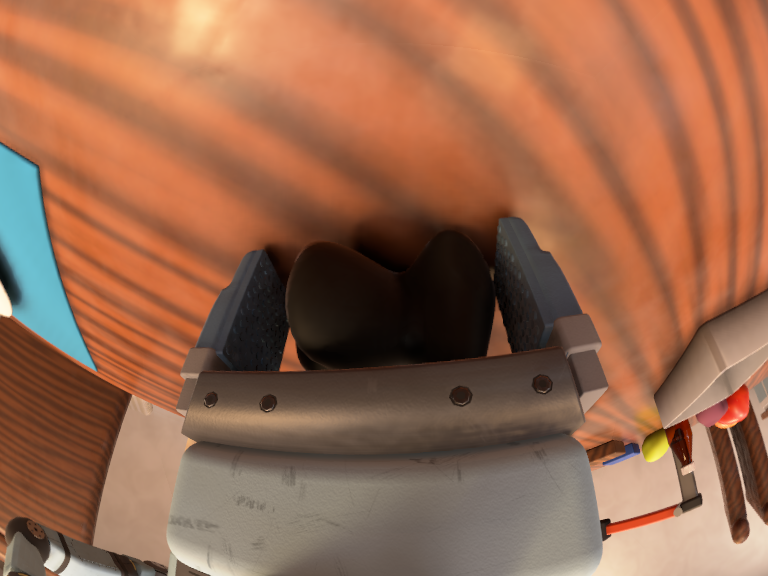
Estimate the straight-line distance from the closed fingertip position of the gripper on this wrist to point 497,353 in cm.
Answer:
10.9

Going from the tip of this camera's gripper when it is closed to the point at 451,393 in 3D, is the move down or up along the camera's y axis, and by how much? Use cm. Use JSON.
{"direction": "down", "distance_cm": 3.1}

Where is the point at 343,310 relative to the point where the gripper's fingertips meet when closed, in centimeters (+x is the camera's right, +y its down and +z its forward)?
(-1.1, 1.5, -4.8)

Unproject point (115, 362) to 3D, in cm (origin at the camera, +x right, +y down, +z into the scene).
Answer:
(-29.7, 8.3, 24.9)

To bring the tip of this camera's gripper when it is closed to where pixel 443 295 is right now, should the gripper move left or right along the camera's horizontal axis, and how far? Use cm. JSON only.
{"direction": "right", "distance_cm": 2.0}

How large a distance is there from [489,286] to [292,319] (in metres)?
0.068

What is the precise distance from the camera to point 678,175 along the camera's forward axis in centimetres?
9.0

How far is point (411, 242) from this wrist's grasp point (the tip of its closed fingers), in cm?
1.6

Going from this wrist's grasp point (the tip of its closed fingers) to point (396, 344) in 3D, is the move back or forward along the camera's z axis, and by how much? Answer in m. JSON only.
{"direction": "back", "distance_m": 0.035}

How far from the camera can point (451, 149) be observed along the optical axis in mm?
98

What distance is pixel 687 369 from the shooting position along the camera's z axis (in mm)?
194

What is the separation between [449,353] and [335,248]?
0.049 meters

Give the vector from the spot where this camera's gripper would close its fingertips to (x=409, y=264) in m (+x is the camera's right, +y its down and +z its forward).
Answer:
(0.011, -0.002, 0.007)

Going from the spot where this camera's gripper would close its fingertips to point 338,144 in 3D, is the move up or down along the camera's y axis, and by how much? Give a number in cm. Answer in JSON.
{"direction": "up", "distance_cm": 4.0}

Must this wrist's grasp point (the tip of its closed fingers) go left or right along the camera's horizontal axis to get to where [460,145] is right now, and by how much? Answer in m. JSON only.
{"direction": "right", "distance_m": 0.026}

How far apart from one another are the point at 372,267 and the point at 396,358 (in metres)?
0.032

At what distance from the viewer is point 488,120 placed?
0.089 meters

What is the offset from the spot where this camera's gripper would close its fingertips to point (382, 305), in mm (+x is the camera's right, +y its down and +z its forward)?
(0, 14, -36)

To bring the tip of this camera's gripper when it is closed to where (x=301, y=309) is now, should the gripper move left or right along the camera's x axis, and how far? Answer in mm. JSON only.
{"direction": "left", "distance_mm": 21}

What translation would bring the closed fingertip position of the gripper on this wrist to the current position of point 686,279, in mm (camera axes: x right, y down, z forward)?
(198, 3, 4)
